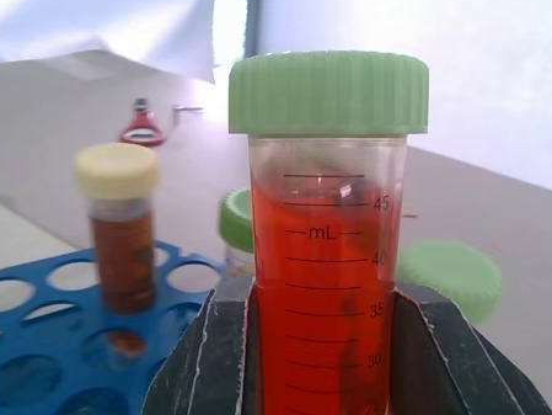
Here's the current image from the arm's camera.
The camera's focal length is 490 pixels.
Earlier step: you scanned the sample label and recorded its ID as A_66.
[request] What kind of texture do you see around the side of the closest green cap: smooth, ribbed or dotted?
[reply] Ribbed.
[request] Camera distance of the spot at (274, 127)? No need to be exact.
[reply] 8 centimetres
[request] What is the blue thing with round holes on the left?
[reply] It is a rack for holding tubes.
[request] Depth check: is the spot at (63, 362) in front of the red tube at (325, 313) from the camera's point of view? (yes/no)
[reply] No
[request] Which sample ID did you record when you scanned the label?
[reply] I recorded the sample ID A_66.
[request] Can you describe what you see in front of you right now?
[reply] A clear tube of red liquid with a green ribbed cap stands upright between my dark gripper fingers. To the left is a blue rack with round holes, holding a smaller tube of brownish-red liquid with a cream cap. More green caps and a small red object sit behind on a pale surface.
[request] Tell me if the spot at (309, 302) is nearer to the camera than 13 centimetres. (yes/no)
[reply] Yes
